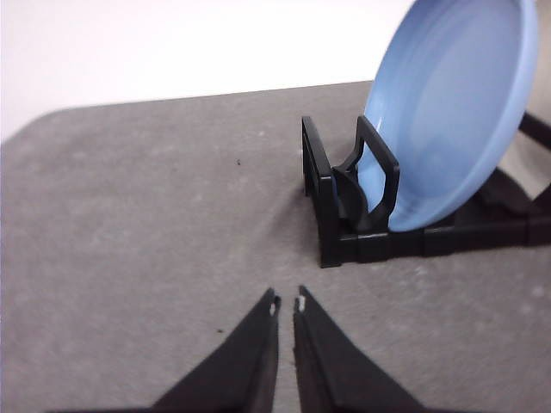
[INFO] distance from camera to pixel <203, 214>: 0.375 metres
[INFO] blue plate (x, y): <455, 113>
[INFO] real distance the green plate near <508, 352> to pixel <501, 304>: not in the image
